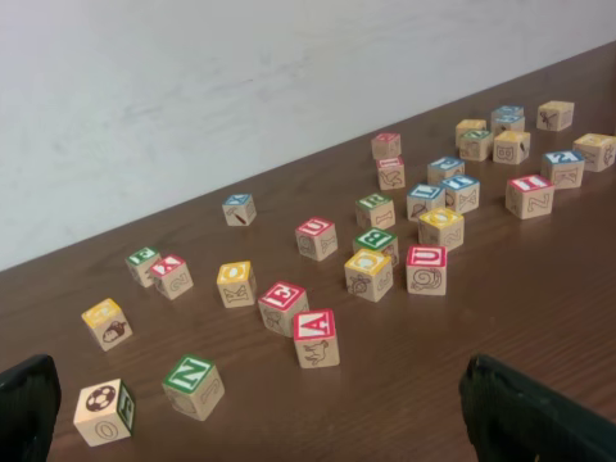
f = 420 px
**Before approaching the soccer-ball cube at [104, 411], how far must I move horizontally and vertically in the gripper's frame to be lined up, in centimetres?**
Left: 10.3 cm, down: 16.2 cm.

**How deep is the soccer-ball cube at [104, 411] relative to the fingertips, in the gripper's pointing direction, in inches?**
5.1 in.

